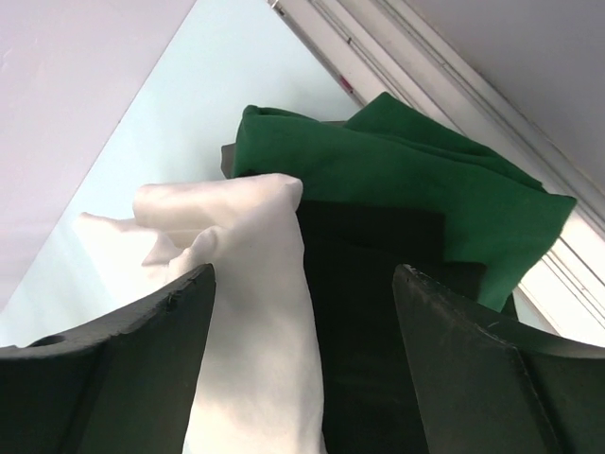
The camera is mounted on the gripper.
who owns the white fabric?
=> can't tell from the photo
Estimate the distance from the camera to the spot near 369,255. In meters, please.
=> Its depth is about 0.193m.
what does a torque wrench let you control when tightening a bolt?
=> how much torque is applied
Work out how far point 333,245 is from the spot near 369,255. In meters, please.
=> Approximately 0.019m.
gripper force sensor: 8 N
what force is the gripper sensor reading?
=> 8 N
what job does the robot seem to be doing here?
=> handling or sorting cloth items
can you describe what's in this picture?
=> two dark gripper fingers are over a crumpled white cloth, with dark green and black fabric beside it on a pale surface next to a metal rail.
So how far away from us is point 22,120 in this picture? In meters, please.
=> Approximately 0.379m.
